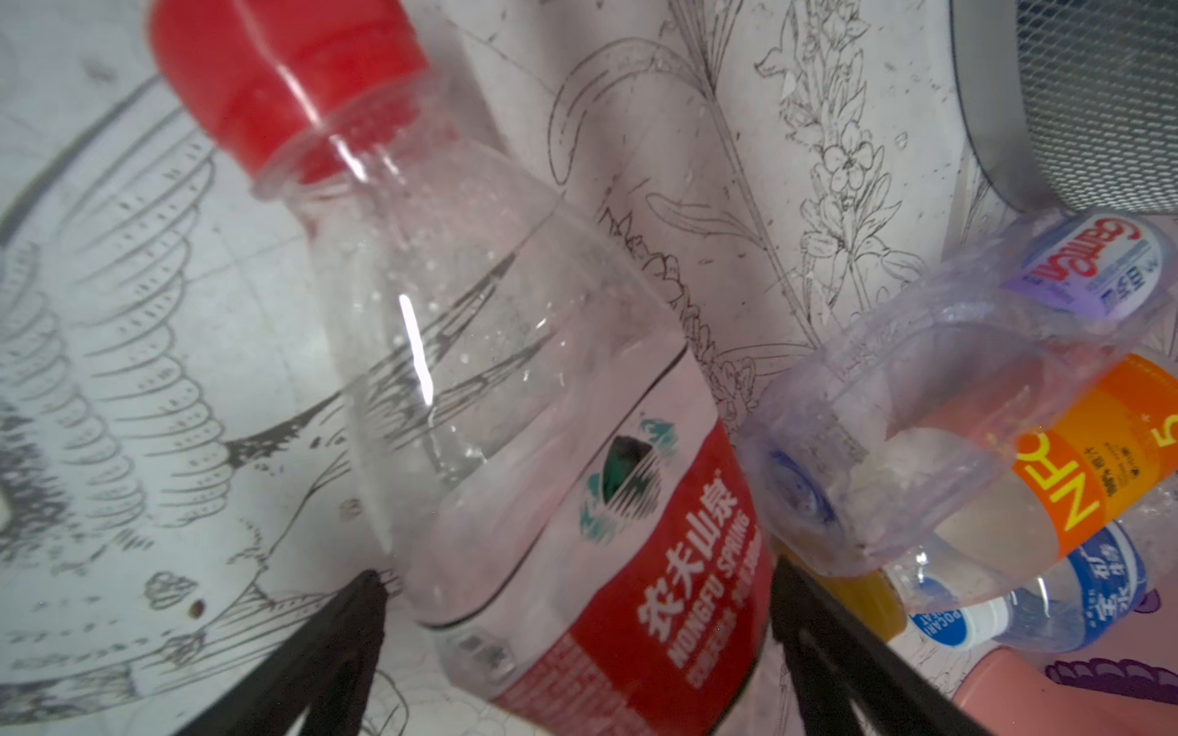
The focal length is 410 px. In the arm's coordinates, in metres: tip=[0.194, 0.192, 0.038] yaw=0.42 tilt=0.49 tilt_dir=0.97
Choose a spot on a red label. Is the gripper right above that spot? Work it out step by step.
Red label: at (637, 573)
Going straight down, the gripper lands at: (581, 597)
Gap right in the picture ≈ 0.005 m
Gap up in the picture ≈ 0.015 m
Picture right, in the arm's axes = (cos(yaw), sin(yaw)) = (cos(0.42), sin(0.42)) = (0.913, 0.408)
Picture up, in the arm's axes = (-sin(yaw), cos(yaw)) = (-0.408, 0.913)
Move = gap right · picture right + gap up · picture up = 0.005 · (0.913, 0.408) + 0.015 · (-0.408, 0.913) = (-0.002, 0.016) m
New position = tip + move = (0.194, 0.192) + (-0.002, 0.016) = (0.192, 0.208) m
Distance to move = √((-0.002)² + 0.016²) = 0.016 m
Lined up (within 0.02 m)? 0.016 < 0.02, so yes
